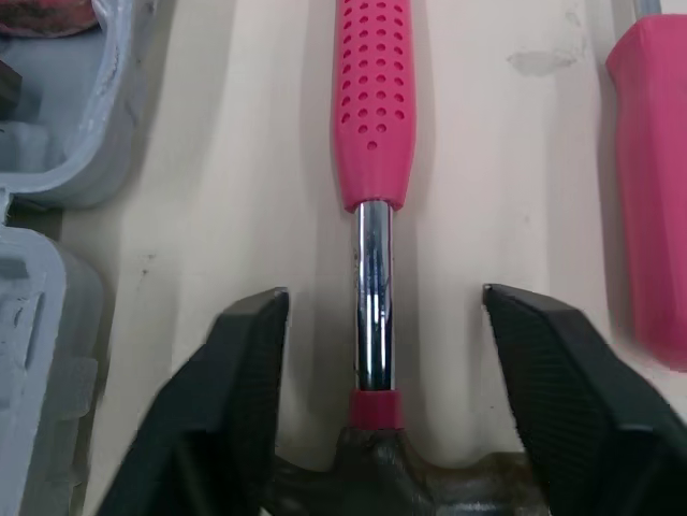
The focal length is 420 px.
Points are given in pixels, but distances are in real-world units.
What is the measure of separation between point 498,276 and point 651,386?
1.89 inches

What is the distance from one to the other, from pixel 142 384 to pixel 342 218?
0.064m

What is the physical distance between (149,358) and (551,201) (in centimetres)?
11.0

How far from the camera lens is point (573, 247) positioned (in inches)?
4.24

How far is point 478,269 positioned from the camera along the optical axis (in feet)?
0.350

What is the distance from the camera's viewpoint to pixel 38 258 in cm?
9.1

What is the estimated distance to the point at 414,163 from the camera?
11.3 cm

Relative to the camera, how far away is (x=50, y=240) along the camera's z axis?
3.64 inches

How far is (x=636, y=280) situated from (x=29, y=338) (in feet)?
0.438

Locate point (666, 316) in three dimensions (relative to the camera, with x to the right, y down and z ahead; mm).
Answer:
(70, 12, 90)

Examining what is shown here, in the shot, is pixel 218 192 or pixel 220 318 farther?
pixel 218 192

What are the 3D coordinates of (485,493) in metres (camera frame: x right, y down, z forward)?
(0.030, 0.050, 0.089)

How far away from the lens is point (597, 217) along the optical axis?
11.0 cm

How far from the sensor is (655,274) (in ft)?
0.304

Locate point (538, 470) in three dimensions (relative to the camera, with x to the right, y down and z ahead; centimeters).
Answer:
(3.7, 4.1, 8.0)

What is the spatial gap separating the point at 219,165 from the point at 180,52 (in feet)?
0.129

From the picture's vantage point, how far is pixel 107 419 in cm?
10.0

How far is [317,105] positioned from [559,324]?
8.4 centimetres

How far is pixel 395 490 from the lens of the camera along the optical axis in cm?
8.5

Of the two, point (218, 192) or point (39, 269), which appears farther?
point (218, 192)

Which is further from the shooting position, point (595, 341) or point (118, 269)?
point (118, 269)
